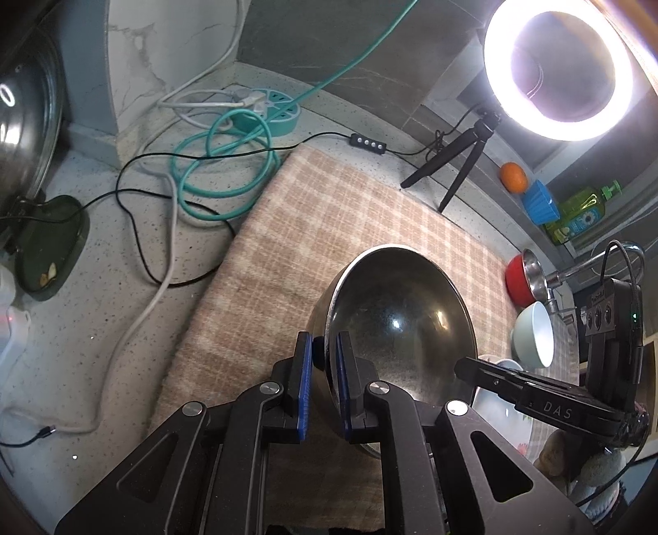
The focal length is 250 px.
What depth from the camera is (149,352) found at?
0.611 ft

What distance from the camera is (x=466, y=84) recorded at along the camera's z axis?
36.0cm

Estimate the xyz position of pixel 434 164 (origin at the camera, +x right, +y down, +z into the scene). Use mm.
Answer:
(177, -175, 355)

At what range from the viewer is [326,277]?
0.246 metres

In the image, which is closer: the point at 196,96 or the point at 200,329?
the point at 200,329

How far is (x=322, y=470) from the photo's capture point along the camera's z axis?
176 millimetres

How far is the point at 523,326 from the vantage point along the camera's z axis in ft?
0.946

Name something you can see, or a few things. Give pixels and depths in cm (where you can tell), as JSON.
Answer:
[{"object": "blue cup", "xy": [539, 202]}, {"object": "power strip", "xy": [263, 110]}, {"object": "pale bowl", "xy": [532, 339], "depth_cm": 26.4}, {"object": "checked cloth", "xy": [329, 230], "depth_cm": 27.1}, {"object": "large steel bowl", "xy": [401, 324], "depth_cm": 18.9}, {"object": "tripod", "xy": [464, 143], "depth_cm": 30.8}]

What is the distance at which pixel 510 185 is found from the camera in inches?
16.40

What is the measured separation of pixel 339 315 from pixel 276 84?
0.448 m

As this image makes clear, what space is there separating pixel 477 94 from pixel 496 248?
1.158ft

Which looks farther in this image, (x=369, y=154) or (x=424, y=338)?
(x=369, y=154)

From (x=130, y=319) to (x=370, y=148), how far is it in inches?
17.31

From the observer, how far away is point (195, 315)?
18.9cm

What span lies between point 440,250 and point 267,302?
24.9 centimetres

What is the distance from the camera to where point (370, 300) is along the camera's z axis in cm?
17.8

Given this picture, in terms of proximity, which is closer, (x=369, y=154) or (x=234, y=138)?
(x=234, y=138)

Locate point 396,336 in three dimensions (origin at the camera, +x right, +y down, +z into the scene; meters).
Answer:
(0.055, 0.048, 0.185)
